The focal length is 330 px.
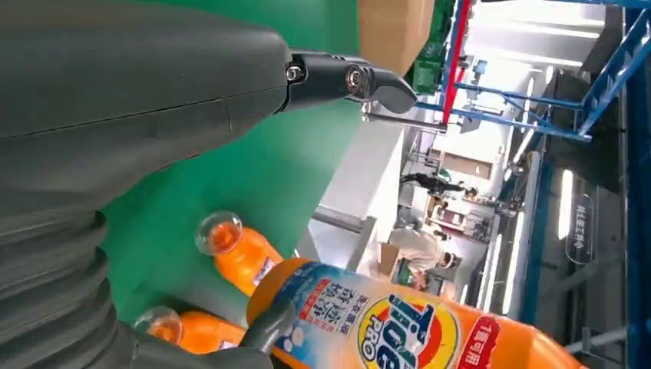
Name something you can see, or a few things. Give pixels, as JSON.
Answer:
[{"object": "held bottle", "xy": [384, 323]}]

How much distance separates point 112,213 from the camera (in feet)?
1.007

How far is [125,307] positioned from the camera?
1.144 feet

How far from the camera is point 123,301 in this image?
344mm

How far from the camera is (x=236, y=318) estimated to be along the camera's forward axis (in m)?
0.571
